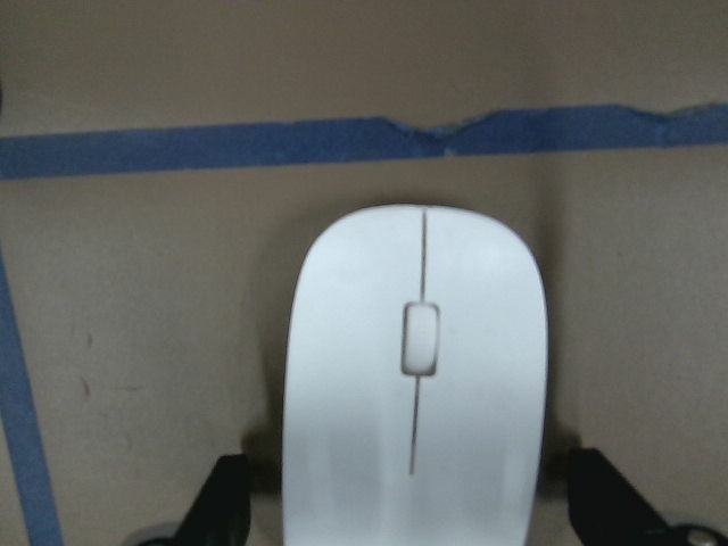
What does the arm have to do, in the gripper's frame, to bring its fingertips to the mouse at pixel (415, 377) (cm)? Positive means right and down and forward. (0.0, -3.5, -2.7)
